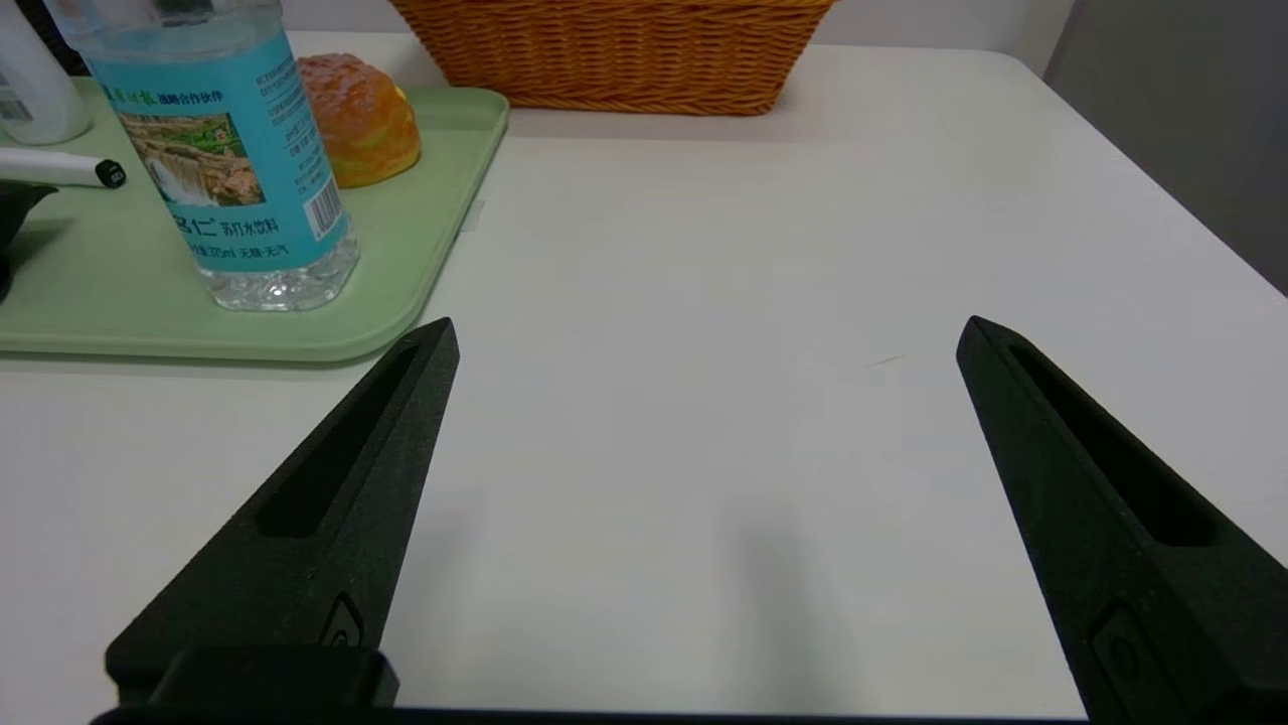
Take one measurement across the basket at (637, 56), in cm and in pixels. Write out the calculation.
True size ≈ 23.5 cm
Edges: (433, 57), (797, 57)
Apparent size = 797 - 433 = 364 px
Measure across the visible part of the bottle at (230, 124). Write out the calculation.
True size ≈ 6.3 cm
Edges: (148, 172), (301, 85)
Apparent size = √((301 - 148)² + (172 - 85)²) = 176 px
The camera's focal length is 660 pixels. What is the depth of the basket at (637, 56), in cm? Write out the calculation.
Depth = focal length × true size / apparent size = 660 × 23.5 / 364 = 42.6 cm
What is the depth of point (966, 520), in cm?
21.5
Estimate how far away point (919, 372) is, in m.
0.267
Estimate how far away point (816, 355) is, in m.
0.274
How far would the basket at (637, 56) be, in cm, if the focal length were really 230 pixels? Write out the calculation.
Depth = focal length × true size / apparent size = 230 × 23.5 / 364 = 14.8 cm
